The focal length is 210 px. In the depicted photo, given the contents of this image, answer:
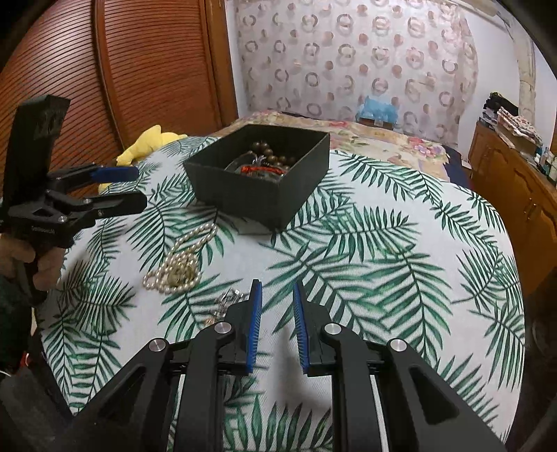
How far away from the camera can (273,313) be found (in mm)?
151

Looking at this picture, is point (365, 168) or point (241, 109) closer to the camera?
point (365, 168)

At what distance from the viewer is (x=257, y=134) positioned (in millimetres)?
284

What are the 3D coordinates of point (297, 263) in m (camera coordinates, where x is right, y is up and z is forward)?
(0.017, -0.025, 0.179)

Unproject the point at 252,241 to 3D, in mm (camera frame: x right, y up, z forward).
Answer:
(-23, -7, 201)

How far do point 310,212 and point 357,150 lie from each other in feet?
2.986

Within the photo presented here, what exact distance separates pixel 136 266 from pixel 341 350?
0.701ft

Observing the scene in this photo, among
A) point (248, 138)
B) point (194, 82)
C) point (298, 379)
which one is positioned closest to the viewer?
point (298, 379)

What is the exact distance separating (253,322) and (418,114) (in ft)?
6.934

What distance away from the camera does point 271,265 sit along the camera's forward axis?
180 mm

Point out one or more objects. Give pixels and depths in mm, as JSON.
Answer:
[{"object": "black box", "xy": [265, 195], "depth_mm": 182}]

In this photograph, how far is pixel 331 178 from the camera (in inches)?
10.36

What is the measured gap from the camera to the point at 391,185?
243 mm

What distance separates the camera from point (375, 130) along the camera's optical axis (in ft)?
3.659

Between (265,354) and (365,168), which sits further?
(365,168)

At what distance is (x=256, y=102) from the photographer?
6.628ft

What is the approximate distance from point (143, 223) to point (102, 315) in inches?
5.14

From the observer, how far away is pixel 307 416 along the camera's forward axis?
9.6 centimetres
